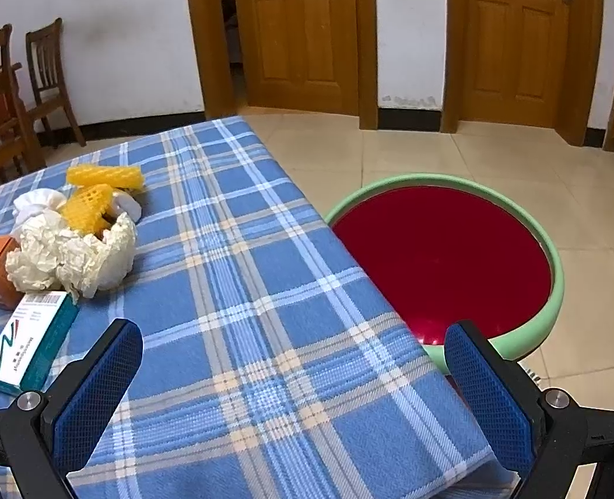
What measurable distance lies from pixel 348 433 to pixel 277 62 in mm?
2258

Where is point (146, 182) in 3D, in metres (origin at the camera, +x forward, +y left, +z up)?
(0.389, 0.189, 0.076)

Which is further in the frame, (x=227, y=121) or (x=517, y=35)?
(x=517, y=35)

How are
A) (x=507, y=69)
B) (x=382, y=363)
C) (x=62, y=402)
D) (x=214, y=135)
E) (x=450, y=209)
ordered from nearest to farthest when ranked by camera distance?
(x=62, y=402) → (x=382, y=363) → (x=450, y=209) → (x=214, y=135) → (x=507, y=69)

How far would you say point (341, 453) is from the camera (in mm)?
157

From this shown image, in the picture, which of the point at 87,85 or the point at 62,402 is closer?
the point at 62,402

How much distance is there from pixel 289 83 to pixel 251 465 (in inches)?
88.54

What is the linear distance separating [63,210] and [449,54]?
1.861 metres

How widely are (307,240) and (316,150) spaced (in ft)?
4.899

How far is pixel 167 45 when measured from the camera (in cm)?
169.9

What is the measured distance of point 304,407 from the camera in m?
0.179

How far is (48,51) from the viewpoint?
1652mm

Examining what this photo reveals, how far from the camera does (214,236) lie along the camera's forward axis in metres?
0.300

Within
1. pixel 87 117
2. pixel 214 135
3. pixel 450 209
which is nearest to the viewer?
pixel 450 209

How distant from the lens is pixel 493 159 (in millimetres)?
1572

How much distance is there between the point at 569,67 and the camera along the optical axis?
1.553 meters

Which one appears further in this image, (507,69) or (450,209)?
(507,69)

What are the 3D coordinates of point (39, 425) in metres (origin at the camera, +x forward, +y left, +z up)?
(0.057, 0.059, -0.041)

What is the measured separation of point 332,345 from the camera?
21.0cm

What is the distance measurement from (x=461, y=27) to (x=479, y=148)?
0.639 m

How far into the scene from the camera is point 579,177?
1.414 meters

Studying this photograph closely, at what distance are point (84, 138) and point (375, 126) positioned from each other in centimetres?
199.2

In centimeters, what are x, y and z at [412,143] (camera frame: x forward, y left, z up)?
(173.0, -54.2, 53.3)
